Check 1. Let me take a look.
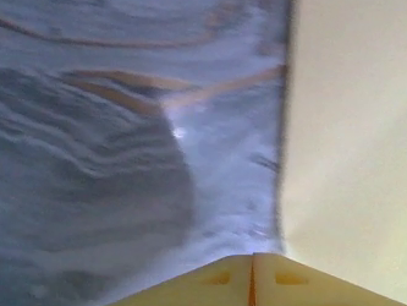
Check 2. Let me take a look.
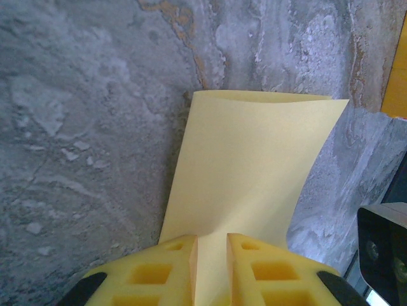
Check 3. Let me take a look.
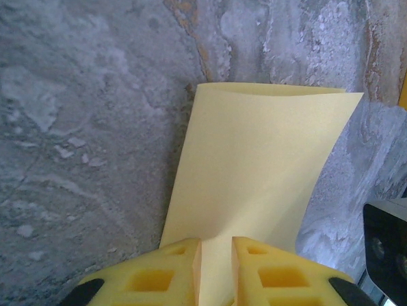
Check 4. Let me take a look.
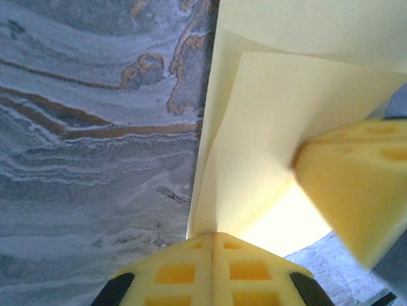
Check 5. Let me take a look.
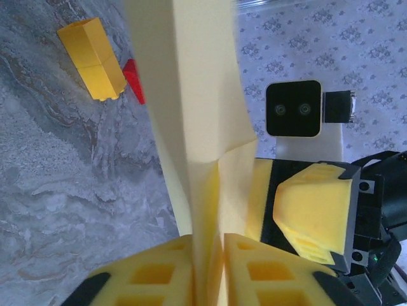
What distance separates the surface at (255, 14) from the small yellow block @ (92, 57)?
approximately 57.4 cm

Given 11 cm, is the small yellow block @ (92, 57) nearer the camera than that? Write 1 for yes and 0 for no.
0

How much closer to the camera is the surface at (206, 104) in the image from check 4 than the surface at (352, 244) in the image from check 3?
22.6 cm

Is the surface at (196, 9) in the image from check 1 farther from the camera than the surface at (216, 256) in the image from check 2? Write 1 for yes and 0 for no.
0

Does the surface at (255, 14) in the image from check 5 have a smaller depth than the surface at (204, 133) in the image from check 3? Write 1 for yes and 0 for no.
0

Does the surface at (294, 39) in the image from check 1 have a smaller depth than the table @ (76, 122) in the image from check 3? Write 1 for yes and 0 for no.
0

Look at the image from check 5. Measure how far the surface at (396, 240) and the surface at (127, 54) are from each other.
approximately 39.5 cm

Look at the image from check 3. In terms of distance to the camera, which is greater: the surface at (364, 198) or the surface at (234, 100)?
the surface at (364, 198)

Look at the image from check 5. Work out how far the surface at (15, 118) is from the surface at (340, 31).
approximately 71.8 cm

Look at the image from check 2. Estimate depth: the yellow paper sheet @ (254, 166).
approximately 9.7 cm

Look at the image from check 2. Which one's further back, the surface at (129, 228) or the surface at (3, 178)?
the surface at (129, 228)

